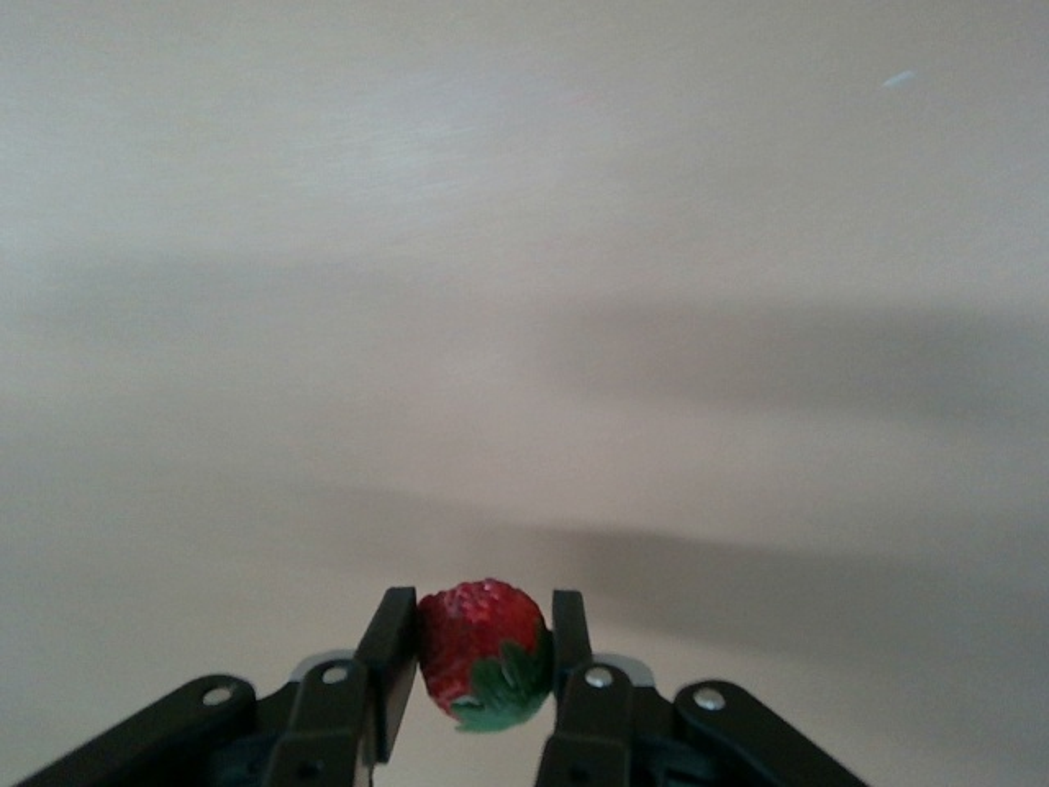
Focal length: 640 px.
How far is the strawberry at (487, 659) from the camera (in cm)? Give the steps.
Real span ~ 3.2 cm
Edges: (475, 582), (498, 730)
Span in pixels = sqrt((498 - 475)**2 + (730 - 582)**2) = 150 px
Distance from the camera = focal length * real span / span in pixels = 640 * 3.2 / 150 = 13.7 cm
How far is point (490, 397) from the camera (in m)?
0.211
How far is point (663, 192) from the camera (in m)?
0.186
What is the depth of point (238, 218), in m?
0.215
